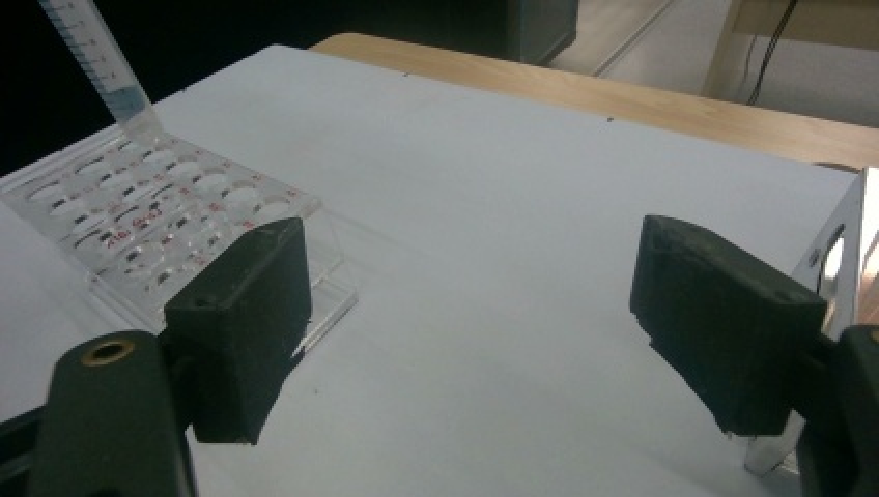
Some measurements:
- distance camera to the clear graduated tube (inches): 6.8
